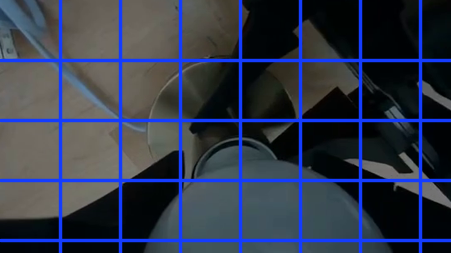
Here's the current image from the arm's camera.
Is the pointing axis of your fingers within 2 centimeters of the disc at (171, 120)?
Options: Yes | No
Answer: No
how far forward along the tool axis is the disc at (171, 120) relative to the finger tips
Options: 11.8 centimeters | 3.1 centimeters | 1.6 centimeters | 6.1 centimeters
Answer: 6.1 centimeters
